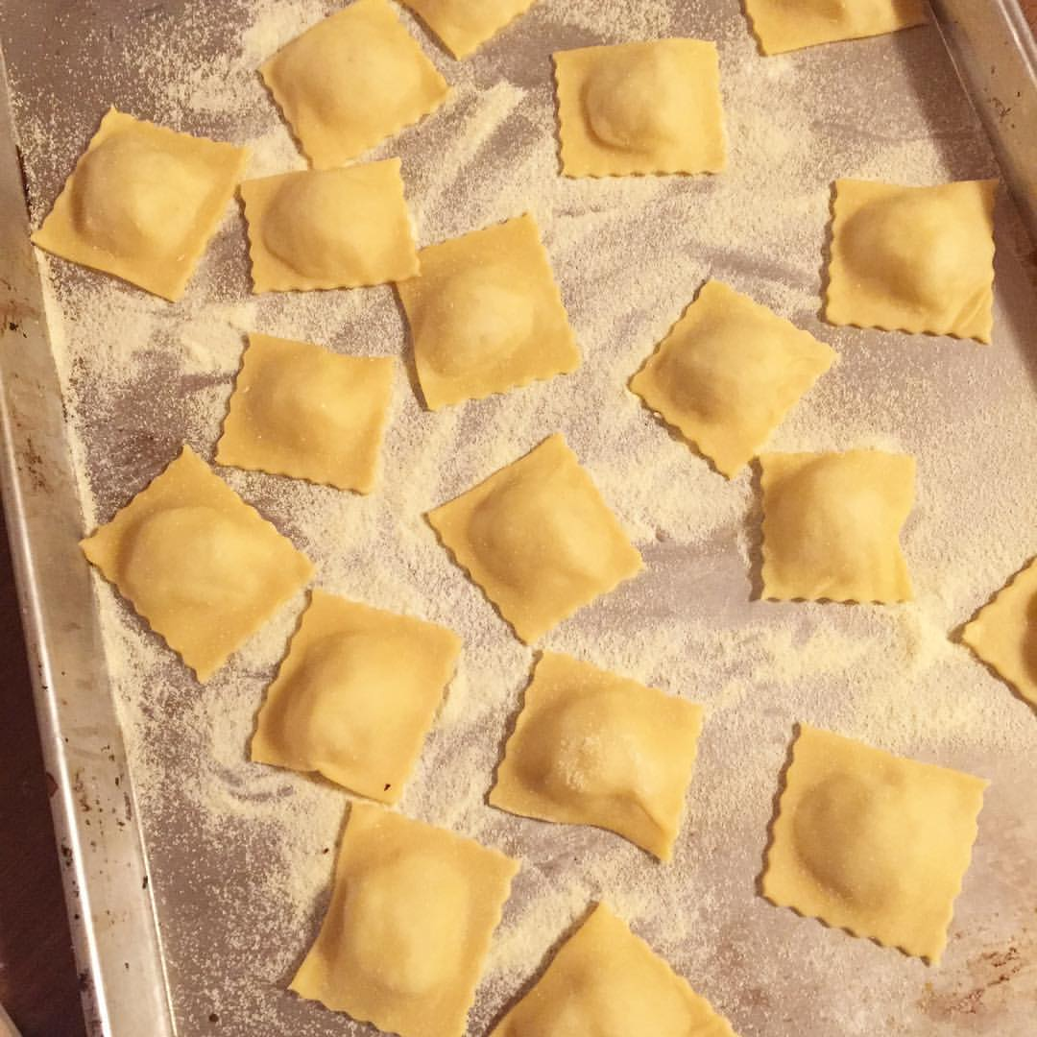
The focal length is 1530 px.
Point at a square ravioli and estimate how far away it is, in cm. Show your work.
Position in the image: (197, 562)
Opposite edges: (131, 502), (263, 622)
Size in pixels = sqrt((263 - 131)**2 + (622 - 502)**2) = 178 px
Actual size ~ 5.8 cm
Distance from the camera = focal length * actual size / size in pixels = 1530 * 5.8 / 178 = 49.9 cm
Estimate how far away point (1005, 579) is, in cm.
48.9
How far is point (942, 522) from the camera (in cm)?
49.2
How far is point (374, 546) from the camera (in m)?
0.502
